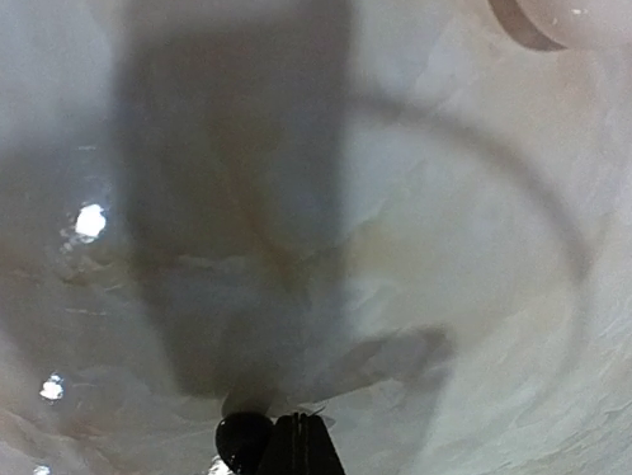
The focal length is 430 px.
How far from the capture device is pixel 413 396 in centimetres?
11.5

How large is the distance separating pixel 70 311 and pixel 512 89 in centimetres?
10.0

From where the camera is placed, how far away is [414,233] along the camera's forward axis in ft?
0.284

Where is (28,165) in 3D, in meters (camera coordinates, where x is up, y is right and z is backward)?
(0.012, -0.050, -0.063)

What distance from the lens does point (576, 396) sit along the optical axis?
145mm

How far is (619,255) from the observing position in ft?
0.355

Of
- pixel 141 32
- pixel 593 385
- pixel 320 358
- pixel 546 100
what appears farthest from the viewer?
pixel 593 385

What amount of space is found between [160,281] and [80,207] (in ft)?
0.069

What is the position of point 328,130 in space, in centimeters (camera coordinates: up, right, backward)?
(1.8, 0.2, -7.2)

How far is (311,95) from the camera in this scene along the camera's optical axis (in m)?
0.069

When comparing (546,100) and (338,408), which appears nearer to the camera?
(546,100)

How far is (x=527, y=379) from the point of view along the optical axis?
12.6 cm

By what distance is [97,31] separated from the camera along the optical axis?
56 millimetres

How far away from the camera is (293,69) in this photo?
6.6 cm

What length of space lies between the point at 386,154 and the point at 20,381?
3.95 inches

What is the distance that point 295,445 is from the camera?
8.0 centimetres

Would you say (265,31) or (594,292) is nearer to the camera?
(265,31)

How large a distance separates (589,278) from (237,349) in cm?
9.9

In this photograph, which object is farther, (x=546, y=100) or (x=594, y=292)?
(x=594, y=292)

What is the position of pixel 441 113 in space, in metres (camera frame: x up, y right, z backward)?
(0.022, 0.023, -0.075)

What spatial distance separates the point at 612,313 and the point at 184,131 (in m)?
0.141

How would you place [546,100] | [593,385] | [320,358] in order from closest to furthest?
[546,100] < [320,358] < [593,385]
